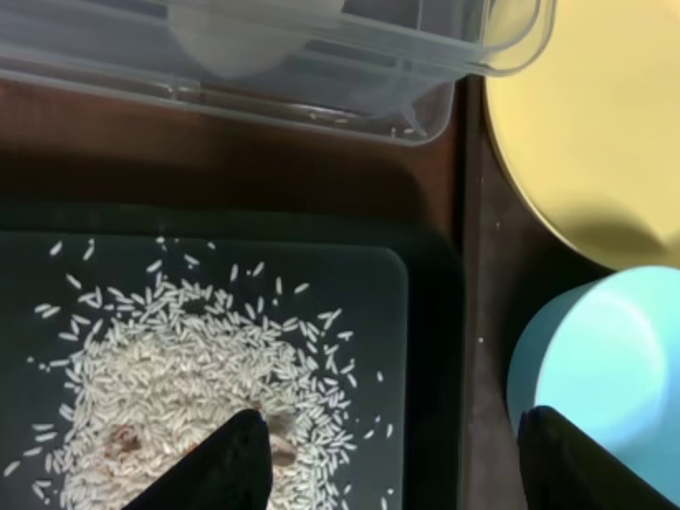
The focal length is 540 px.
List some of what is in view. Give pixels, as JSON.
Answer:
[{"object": "clear tub", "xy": [270, 47]}]

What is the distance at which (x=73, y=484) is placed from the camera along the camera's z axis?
0.217m

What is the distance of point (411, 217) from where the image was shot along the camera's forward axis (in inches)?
9.91

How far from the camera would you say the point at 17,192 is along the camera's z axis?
0.218m

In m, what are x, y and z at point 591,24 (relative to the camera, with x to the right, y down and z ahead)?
(0.131, -0.121, 0.267)

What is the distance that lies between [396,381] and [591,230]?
0.126m

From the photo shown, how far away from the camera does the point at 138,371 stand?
0.726 feet

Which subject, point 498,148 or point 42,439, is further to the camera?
point 498,148

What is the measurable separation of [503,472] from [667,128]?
7.95 inches

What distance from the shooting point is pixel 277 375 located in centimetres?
23.4

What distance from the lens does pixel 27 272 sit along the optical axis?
216mm

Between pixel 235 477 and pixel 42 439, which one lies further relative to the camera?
pixel 42 439

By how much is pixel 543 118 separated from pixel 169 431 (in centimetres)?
22.3

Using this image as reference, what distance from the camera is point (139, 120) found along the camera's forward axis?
228mm

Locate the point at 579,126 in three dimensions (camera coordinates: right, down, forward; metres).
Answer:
(0.124, -0.066, 0.266)

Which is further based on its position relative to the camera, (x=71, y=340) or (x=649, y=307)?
(x=649, y=307)

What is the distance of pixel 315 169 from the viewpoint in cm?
24.3

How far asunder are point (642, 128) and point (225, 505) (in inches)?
11.17
